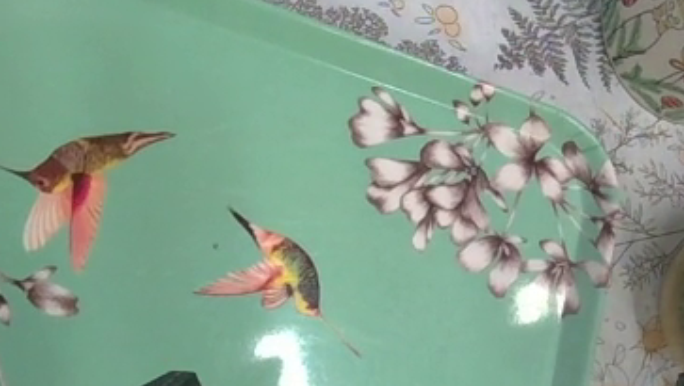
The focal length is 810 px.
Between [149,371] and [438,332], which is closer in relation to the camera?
[149,371]

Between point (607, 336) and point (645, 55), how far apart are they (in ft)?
0.462

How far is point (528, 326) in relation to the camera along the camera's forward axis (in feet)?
1.242

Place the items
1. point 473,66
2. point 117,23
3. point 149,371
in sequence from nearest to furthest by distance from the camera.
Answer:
point 149,371 → point 117,23 → point 473,66

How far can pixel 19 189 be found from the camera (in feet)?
1.114

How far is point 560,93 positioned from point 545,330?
0.122 metres

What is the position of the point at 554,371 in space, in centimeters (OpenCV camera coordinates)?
(10.3, 8.6, 37.7)

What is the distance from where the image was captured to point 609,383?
0.388 m

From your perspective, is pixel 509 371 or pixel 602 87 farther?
pixel 602 87

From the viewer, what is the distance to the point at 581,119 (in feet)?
1.345

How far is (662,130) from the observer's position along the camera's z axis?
1.379ft

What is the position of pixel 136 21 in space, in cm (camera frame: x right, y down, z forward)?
(-8.4, -7.1, 36.3)

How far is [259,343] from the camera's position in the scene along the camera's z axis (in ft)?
1.144

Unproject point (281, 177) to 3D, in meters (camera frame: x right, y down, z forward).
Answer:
(-0.025, -0.006, 0.364)

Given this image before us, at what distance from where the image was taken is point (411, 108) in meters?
0.385

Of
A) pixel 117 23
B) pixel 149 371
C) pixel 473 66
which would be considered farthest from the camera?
pixel 473 66

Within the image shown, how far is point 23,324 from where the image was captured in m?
0.330

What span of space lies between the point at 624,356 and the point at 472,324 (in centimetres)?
8.7

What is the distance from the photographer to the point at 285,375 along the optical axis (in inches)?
13.73

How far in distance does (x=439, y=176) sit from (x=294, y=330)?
0.325ft

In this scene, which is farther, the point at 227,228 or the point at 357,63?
the point at 357,63

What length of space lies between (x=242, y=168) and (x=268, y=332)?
71mm

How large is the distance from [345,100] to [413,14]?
2.29 inches
